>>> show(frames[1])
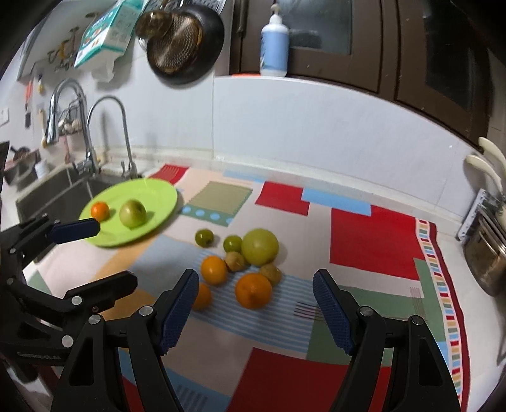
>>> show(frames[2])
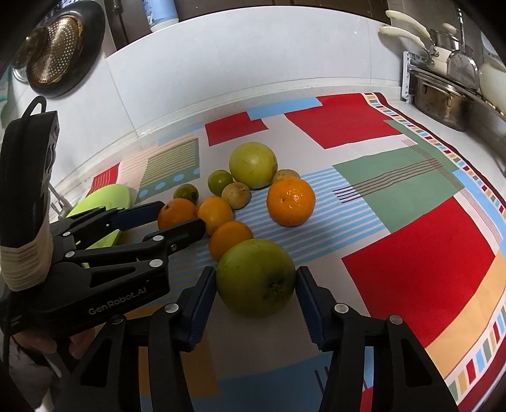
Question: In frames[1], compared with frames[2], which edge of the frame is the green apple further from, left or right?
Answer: right

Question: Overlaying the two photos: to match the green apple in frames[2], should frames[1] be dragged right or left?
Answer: right

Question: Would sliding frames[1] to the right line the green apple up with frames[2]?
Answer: yes

